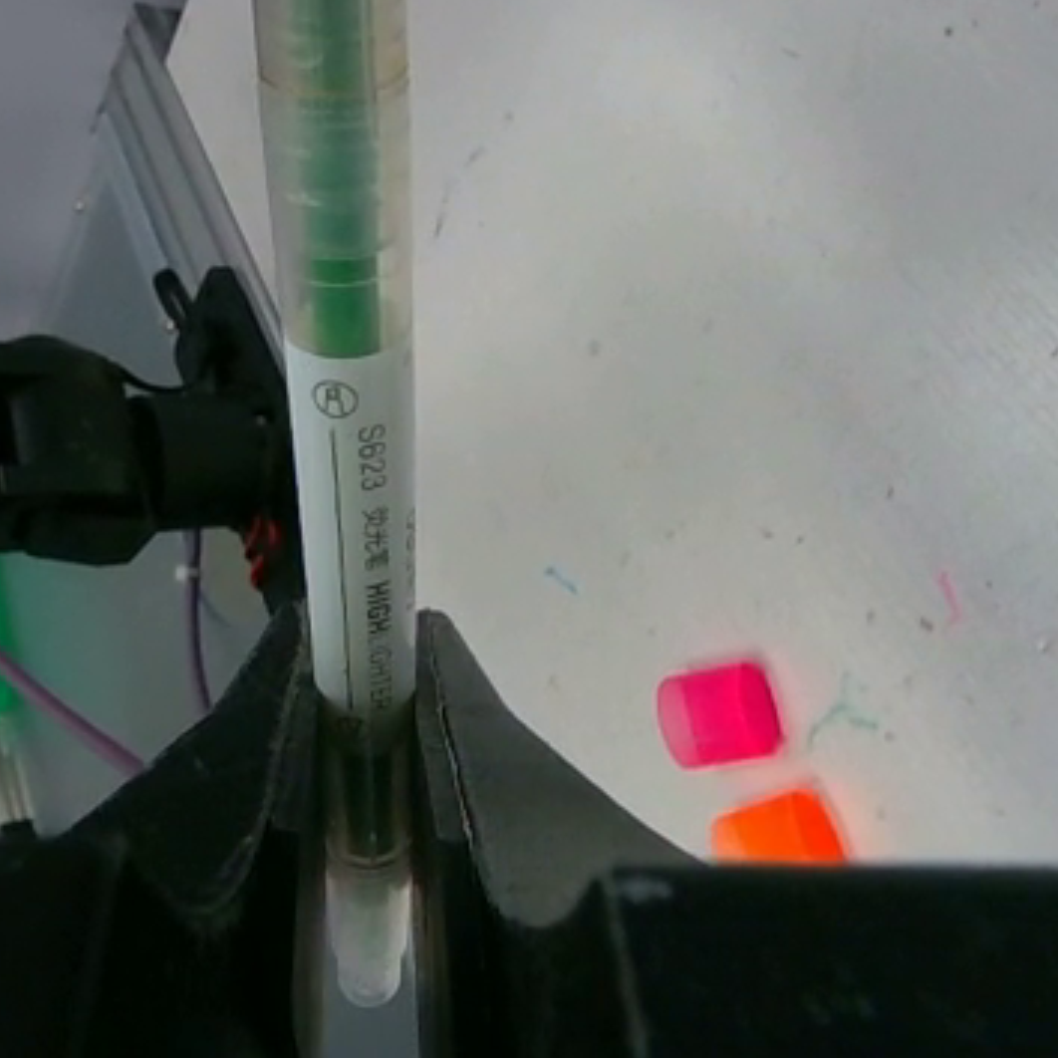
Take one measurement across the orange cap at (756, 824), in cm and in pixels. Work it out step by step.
True span ≈ 3.4 cm
Opposite edges: (712, 824), (835, 824)
Span in pixels = 835 − 712 = 123 px
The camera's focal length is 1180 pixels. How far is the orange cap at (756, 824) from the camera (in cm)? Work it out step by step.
Distance from the camera = focal length × true span ÷ span in pixels = 1180 × 3.4 ÷ 123 = 32.6 cm
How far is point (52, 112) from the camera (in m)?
0.724
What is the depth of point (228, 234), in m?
0.600
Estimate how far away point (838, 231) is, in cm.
30.7
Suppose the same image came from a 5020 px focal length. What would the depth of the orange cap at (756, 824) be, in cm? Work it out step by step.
Distance from the camera = focal length × true span ÷ span in pixels = 5020 × 3.4 ÷ 123 = 138.8 cm
